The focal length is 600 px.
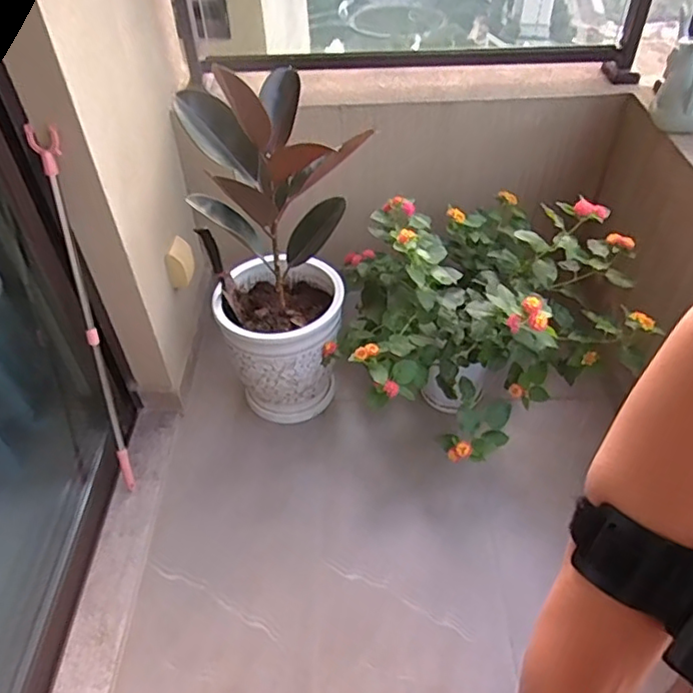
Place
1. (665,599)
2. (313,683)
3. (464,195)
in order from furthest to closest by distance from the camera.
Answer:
(464,195), (313,683), (665,599)

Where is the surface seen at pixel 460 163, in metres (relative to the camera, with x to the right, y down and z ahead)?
(0.271, -0.436, 1.425)

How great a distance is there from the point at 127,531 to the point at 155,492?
0.321 feet

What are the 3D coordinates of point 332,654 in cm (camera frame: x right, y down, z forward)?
(-2.6, 59.5, 115.4)

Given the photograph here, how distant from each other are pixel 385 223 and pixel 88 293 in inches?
24.73

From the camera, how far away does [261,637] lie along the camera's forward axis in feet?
3.839

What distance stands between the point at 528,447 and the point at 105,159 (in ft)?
3.509

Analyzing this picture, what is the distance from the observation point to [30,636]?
121.2 cm

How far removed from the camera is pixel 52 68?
3.090 ft

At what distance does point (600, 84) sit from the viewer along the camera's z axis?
4.163ft

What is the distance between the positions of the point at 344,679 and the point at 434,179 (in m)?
1.108

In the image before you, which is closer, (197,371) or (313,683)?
(313,683)

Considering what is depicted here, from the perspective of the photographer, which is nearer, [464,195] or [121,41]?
[121,41]

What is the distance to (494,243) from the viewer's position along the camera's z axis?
1344 millimetres

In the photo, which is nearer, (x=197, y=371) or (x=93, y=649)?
(x=93, y=649)

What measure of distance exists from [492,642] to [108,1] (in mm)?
1394

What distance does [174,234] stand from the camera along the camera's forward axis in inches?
55.83

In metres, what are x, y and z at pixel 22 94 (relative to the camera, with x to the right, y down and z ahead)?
(-0.521, -0.405, 0.960)

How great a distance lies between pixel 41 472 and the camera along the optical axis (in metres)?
1.349

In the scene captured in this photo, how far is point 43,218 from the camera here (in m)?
1.057

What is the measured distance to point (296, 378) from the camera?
4.415 feet

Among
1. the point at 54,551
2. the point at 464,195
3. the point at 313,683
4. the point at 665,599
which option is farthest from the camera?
the point at 464,195

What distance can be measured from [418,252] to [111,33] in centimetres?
70.2
